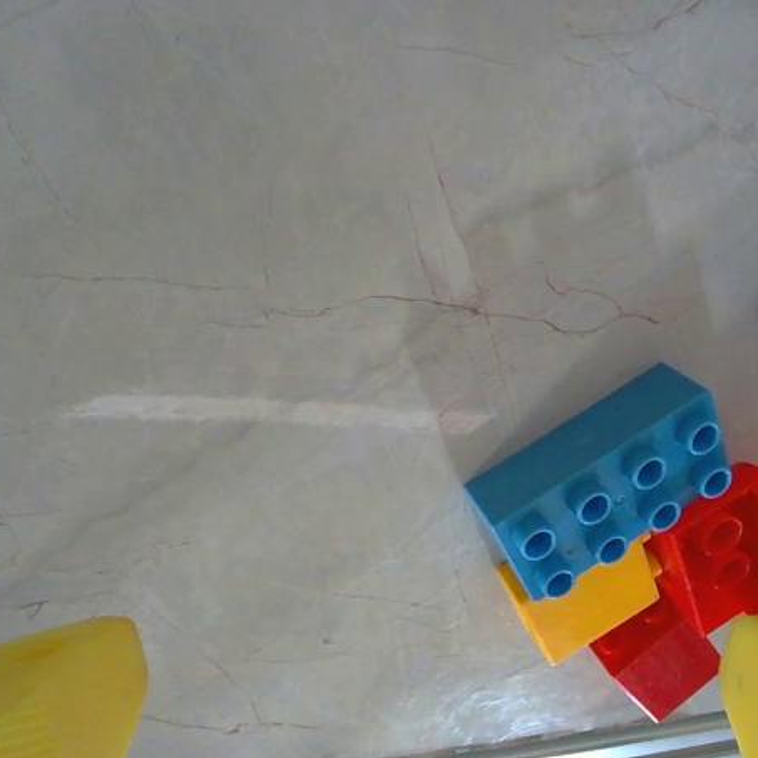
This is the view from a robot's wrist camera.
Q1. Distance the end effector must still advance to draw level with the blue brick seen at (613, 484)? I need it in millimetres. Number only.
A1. 69

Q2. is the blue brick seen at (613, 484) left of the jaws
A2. Nope

